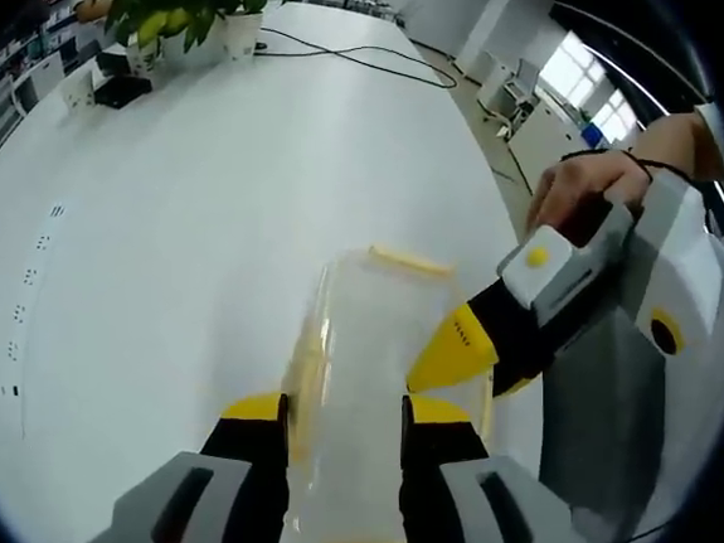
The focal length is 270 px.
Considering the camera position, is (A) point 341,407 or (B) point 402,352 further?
(B) point 402,352

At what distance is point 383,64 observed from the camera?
504 millimetres

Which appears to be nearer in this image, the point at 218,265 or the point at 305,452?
the point at 305,452

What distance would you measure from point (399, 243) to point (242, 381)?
0.616 ft

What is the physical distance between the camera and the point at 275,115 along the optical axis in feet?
0.973

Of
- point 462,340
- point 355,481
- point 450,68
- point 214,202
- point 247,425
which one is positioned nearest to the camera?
point 247,425

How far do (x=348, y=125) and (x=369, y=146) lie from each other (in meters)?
0.050

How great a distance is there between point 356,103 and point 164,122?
0.292 m

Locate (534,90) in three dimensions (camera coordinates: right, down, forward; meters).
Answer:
(1.844, -1.889, 1.853)

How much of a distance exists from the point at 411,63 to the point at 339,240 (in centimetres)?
68.2

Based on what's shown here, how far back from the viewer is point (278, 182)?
0.249 m

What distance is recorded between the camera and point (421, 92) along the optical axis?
1.565ft

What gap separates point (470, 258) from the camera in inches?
11.31

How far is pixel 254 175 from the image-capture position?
24.3 cm

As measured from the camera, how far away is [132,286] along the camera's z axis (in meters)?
0.159

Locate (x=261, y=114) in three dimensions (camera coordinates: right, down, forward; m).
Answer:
(-0.131, -0.210, 0.291)

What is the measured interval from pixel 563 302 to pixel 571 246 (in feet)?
0.080

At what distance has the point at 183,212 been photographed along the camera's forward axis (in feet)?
0.662

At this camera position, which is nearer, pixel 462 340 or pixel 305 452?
pixel 462 340

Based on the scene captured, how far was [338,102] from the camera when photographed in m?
0.352

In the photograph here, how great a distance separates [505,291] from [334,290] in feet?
0.475

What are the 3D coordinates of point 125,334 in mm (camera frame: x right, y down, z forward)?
(-184, 49, 142)

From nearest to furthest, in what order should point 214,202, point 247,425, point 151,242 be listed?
1. point 247,425
2. point 151,242
3. point 214,202
